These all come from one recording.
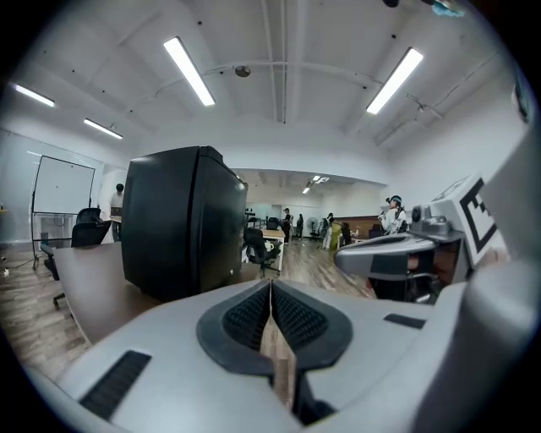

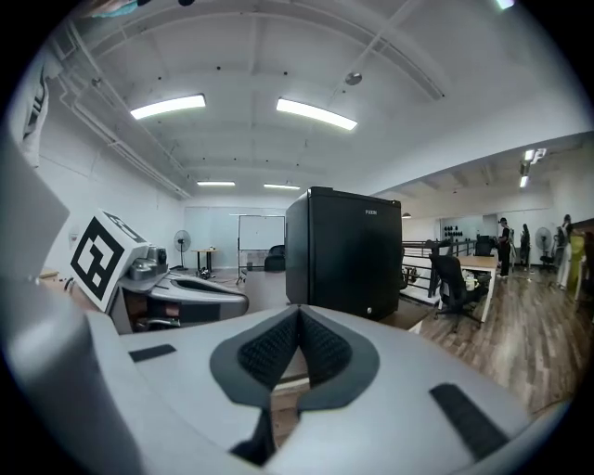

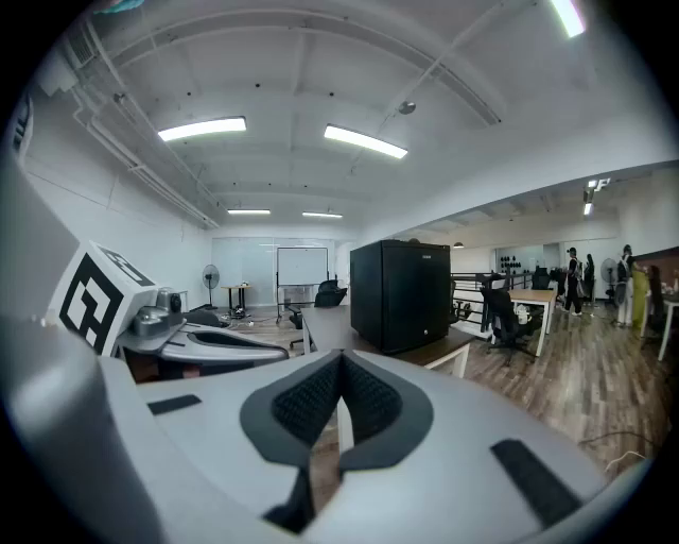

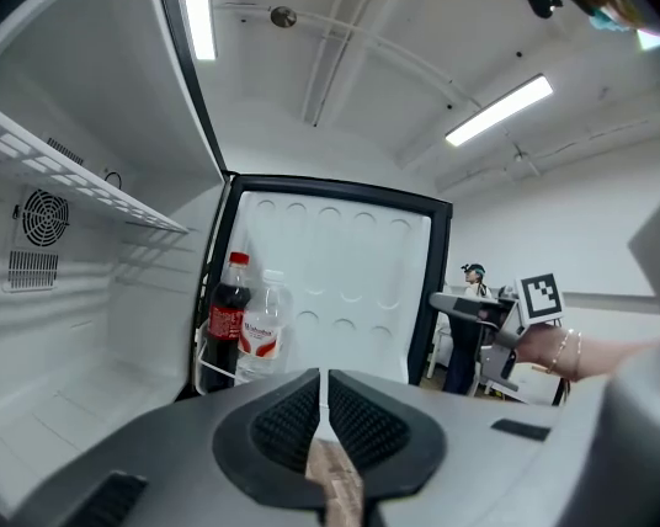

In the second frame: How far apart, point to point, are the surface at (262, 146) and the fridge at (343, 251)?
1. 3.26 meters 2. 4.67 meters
2.

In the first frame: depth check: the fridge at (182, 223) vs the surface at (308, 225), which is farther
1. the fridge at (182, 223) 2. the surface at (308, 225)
2.

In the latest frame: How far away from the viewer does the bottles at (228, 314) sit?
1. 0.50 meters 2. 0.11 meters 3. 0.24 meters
3.

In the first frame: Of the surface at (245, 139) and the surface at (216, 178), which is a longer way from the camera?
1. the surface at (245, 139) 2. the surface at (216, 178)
1.

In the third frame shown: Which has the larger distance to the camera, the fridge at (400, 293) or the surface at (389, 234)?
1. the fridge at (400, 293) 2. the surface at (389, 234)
2.

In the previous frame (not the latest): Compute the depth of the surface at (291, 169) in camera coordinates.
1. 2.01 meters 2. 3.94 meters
2.

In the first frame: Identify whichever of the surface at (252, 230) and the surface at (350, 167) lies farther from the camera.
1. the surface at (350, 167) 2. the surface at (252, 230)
1.

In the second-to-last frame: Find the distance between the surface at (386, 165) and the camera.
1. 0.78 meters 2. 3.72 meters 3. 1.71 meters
2.

